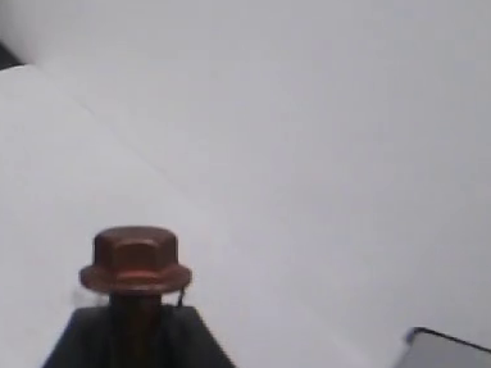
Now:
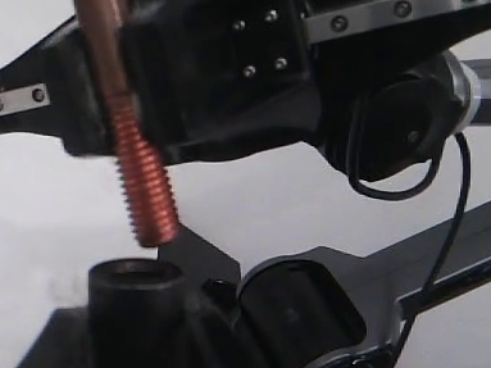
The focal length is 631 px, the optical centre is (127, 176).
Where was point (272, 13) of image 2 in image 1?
moved
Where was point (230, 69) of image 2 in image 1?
moved
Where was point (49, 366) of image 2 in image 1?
on the gripper
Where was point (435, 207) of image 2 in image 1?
out of view
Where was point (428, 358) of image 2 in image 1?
out of view
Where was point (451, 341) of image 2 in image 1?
out of view
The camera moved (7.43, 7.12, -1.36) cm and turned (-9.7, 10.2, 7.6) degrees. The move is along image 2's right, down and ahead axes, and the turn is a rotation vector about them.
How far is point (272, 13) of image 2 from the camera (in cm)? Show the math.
Same point in image 1: it moved, so can't triangulate
Depth by eye ≈ 16.1 cm
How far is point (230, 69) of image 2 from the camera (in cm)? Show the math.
Same point in image 1: it moved, so can't triangulate
Depth by eye ≈ 16.2 cm
